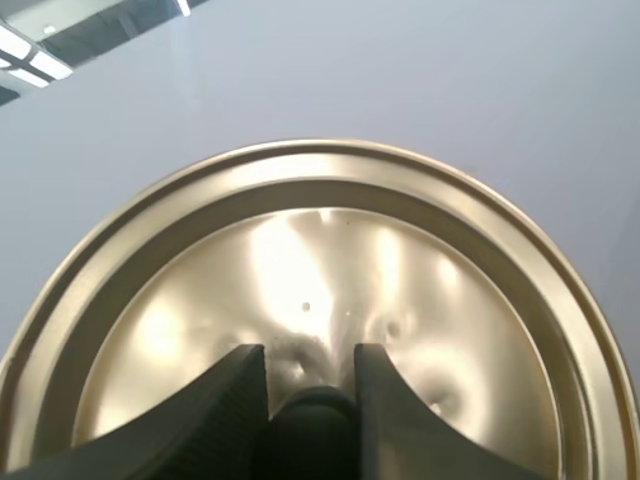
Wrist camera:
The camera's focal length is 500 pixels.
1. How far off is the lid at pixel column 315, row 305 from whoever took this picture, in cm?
about 14.6 cm
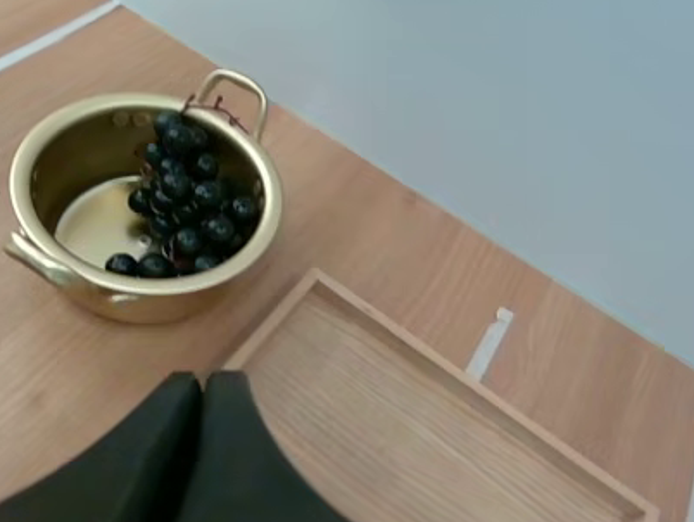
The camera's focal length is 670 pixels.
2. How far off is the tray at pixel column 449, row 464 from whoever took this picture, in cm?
about 42.5 cm
